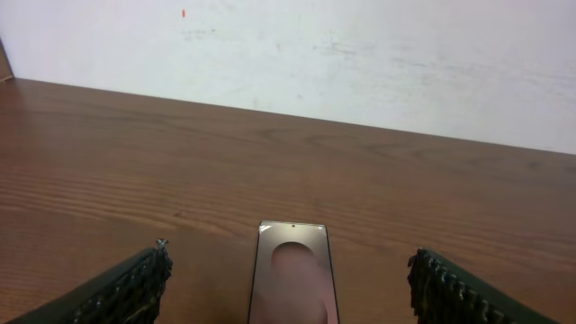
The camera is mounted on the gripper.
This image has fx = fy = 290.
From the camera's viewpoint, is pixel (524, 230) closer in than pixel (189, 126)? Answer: Yes
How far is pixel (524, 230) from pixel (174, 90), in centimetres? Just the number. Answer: 63.4
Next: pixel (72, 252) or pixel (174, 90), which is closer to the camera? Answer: pixel (72, 252)
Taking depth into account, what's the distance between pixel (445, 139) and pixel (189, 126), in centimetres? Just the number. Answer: 52.1
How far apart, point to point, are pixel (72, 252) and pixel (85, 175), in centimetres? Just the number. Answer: 13.0
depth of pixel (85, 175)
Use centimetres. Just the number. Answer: 36.8
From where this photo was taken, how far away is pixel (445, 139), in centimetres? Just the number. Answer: 62.1
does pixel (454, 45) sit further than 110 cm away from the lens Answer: No
